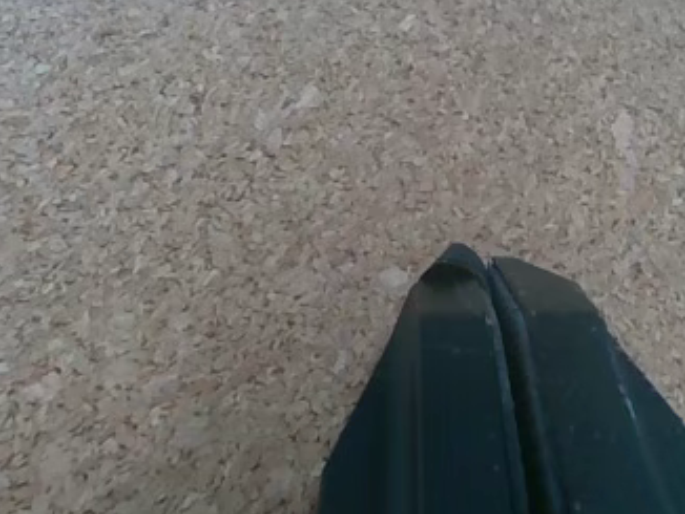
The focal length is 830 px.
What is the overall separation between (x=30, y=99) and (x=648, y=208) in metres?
0.092

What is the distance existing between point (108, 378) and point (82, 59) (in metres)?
0.057

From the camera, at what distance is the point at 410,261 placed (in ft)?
0.360

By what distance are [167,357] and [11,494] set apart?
22mm

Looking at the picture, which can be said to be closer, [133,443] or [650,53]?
[133,443]

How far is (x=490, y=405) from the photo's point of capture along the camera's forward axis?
7.0 cm

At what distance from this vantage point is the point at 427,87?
13.0 centimetres

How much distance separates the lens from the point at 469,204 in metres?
0.116

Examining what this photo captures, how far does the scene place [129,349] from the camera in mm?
102

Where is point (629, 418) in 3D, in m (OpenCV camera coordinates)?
(0.024, 0.014, 0.068)

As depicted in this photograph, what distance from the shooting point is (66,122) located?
0.406ft

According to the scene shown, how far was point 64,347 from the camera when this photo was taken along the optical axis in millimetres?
102

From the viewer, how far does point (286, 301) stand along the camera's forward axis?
0.348 ft

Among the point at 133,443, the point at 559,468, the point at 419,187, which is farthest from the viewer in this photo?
the point at 419,187

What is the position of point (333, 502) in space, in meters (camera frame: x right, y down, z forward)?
(-0.001, 0.021, 0.073)

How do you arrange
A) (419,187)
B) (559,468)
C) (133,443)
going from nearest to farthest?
1. (559,468)
2. (133,443)
3. (419,187)

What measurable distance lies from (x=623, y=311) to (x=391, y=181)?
37mm

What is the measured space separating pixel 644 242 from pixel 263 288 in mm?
52

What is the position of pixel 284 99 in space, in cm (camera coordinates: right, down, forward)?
(-0.9, -2.4, 12.7)

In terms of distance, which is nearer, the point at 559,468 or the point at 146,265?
the point at 559,468

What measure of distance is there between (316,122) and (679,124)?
5.7cm

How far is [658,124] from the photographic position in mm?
126

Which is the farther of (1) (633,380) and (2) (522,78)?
(2) (522,78)
